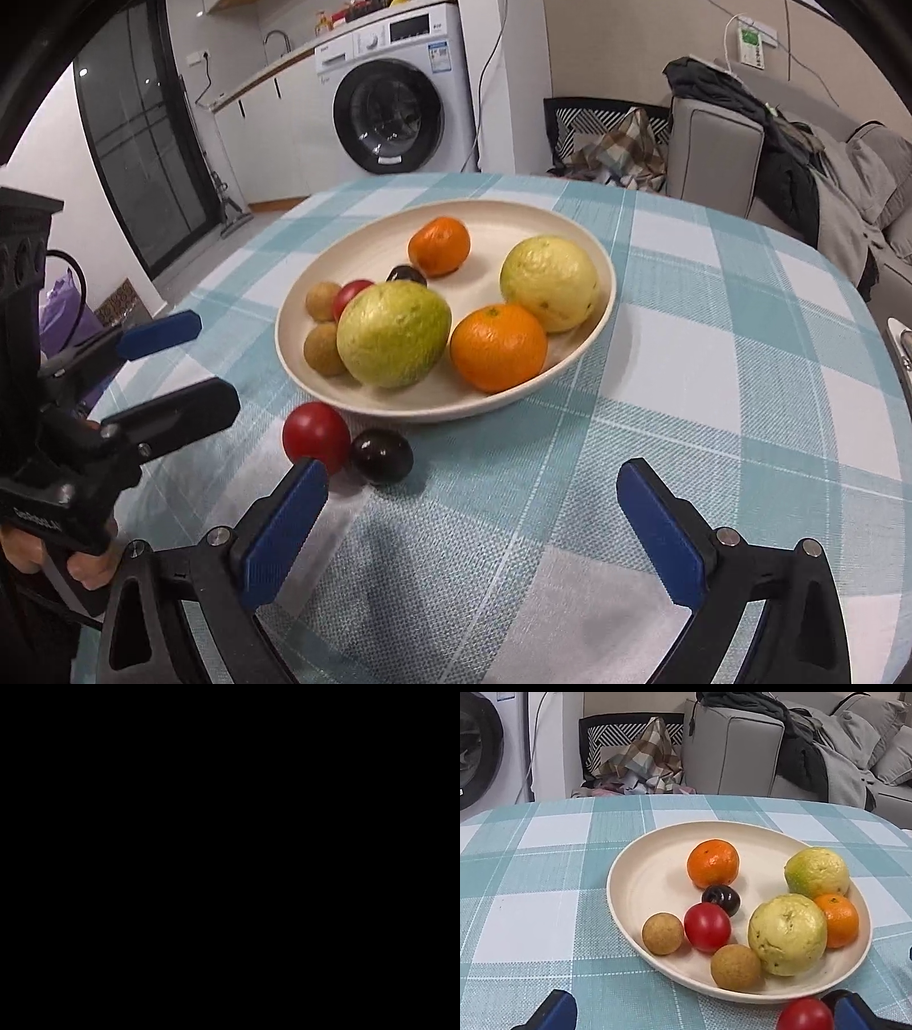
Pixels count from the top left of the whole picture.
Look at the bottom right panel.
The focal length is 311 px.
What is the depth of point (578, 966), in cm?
18.1
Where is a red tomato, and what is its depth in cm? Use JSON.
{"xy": [707, 927], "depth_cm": 18.3}
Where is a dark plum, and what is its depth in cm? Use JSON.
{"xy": [721, 899], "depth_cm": 20.8}
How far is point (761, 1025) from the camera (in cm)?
16.5
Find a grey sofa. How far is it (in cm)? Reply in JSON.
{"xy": [902, 804], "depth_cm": 108.2}
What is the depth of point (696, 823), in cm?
28.6
